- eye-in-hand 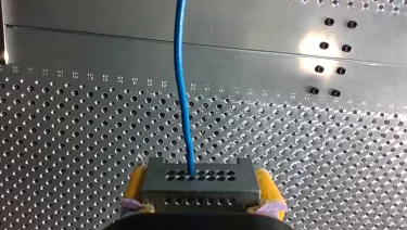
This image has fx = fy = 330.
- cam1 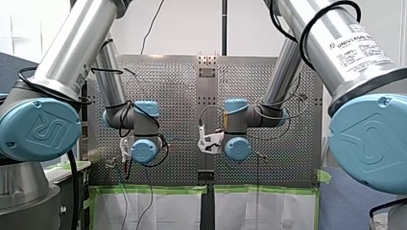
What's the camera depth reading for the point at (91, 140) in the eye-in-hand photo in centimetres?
Approx. 47.0 cm.

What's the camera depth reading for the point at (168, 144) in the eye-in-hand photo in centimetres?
Approx. 47.6 cm.

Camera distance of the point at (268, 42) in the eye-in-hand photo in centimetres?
Approx. 44.1 cm.

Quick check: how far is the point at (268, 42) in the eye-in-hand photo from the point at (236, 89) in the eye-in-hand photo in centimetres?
Approx. 7.5 cm.

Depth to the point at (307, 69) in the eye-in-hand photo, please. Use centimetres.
Approx. 45.3 cm.

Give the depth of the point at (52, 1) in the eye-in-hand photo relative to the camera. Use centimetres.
Approx. 41.9 cm.

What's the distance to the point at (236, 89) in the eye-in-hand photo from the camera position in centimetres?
Approx. 45.7 cm.

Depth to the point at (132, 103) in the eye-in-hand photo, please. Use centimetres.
Approx. 45.8 cm.

